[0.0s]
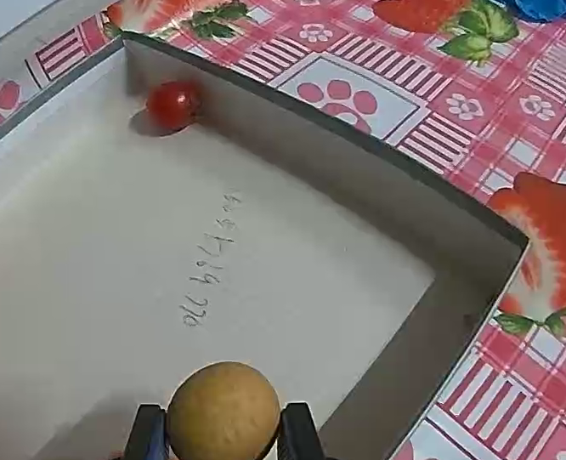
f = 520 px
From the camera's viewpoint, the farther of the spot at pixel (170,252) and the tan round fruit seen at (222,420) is the spot at pixel (170,252).
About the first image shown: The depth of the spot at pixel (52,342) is 0.185 metres.
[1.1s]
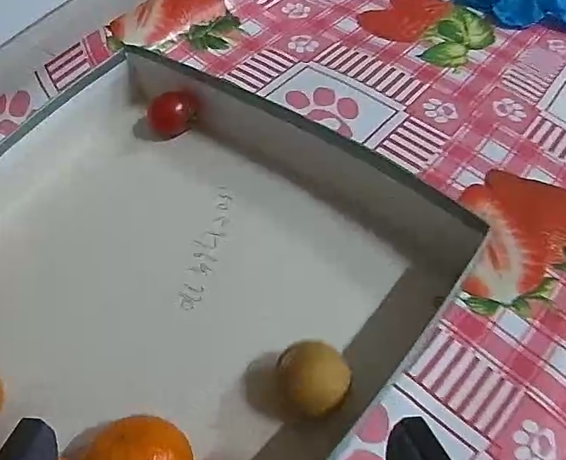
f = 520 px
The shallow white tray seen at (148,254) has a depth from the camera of 0.226 metres.
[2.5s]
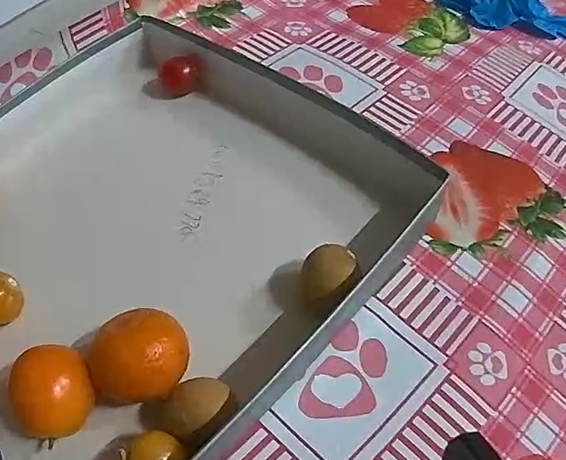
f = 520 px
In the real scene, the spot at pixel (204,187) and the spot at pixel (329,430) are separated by 0.133 metres, point to point.
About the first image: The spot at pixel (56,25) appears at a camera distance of 1.373 metres.
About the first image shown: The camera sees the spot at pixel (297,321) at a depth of 0.185 metres.
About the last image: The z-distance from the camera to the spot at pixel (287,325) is 0.216 metres.
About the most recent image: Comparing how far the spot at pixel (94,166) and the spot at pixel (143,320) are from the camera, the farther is the spot at pixel (94,166).
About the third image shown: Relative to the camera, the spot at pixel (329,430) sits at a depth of 0.192 metres.
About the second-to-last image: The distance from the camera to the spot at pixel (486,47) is 0.307 metres.
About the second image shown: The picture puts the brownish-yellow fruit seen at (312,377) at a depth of 0.169 metres.
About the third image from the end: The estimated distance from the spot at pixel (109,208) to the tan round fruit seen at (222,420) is 0.139 metres.
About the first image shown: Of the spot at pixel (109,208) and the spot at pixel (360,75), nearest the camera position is the spot at pixel (109,208).
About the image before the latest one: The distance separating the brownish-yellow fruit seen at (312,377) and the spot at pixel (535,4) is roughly 0.311 metres.
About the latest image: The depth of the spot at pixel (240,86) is 0.283 metres.
